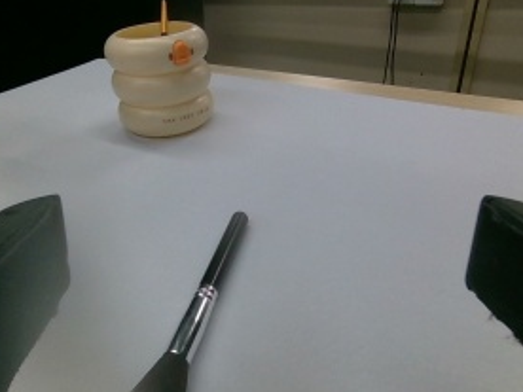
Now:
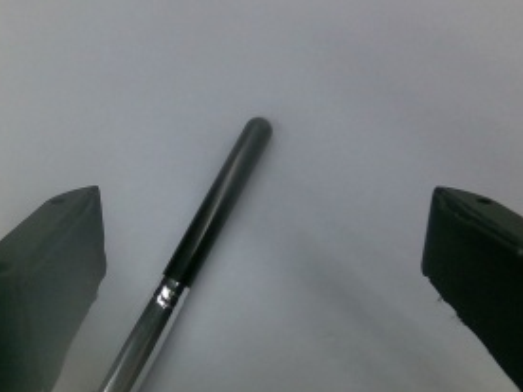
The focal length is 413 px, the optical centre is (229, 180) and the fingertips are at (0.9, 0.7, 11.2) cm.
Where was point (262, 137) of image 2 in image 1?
[245, 222]
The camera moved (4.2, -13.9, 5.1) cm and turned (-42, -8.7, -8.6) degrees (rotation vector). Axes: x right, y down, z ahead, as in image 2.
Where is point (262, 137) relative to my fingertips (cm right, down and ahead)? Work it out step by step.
Same point in image 1: (245, 222)
Lens distortion: small
Without the rotation = (245, 222) rotated by (42, 8.7, 8.6) degrees = (342, -115)
Parallax in y = -115 − 137 = -252 px
Pixels from centre = -115 − 180 = -295 px
Depth = (focal length × move down − pixels from centre × move ahead) / parallax = (413 × (-13.9) − (-295) × 5.1) / (-252) = (-5740.7 − (-1504.5)) / (-252) = -4236.2 / (-252) = 16.8 cm
Right of the camera = (x − centre x) × depth / focal length = (262 − 229) × 16.8 / 413 = 1.3 cm
Down from the camera = (y − centre y) × depth / focal length = (137 − 180) × 16.8 / 413 = -1.7 cm
Offset = (right, down, depth) − fingertips = (1.3, -1.7, 16.8) − (0.9, 0.7, 11.2) = (0.4, -2.4, 5.6) cm
Between the fingers? no
